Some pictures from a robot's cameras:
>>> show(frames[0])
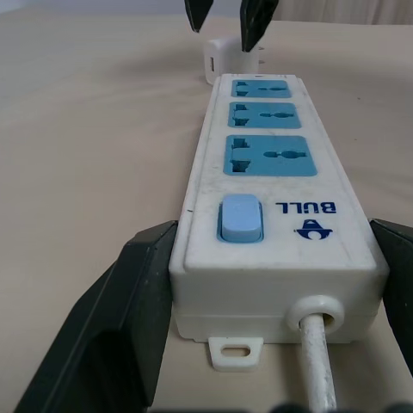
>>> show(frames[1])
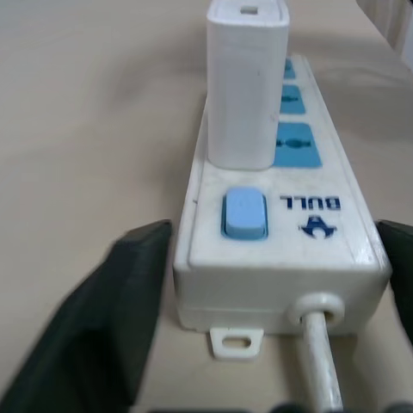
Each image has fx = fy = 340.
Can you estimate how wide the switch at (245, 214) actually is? about 13 millimetres
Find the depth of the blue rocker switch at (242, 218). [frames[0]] about 92 millimetres
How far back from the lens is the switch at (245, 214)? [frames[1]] about 96 millimetres
